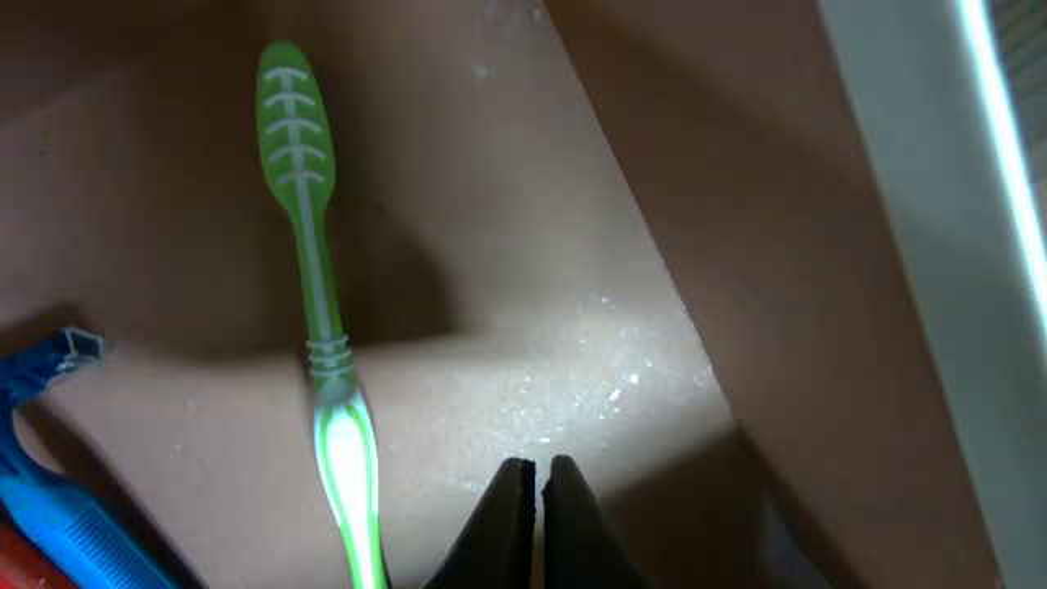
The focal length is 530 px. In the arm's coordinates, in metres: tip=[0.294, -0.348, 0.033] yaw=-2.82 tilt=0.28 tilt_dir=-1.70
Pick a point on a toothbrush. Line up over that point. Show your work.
Toothbrush: pixel (296, 149)
Spot straight below the gripper: (503, 397)
Gap right in the image ≈ -0.040 m
Gap up in the image ≈ 0.059 m
Image right, in the arm's axes = (cos(yaw), sin(yaw)) = (cos(-2.82), sin(-2.82)) = (-0.949, -0.316)
Image up, in the arm's axes = (-sin(yaw), cos(yaw)) = (0.316, -0.949)
Move = gap right × image right + gap up × image up = -0.040 × (-0.949, -0.316) + 0.059 × (0.316, -0.949) = (0.057, -0.043) m
New position = tip + move = (0.294, -0.348) + (0.057, -0.043) = (0.351, -0.391) m
Distance to move = √(0.057² + (-0.043)²) = 0.071 m
Already lined up (within 0.02 m)? 0.071 ≥ 0.02, so no
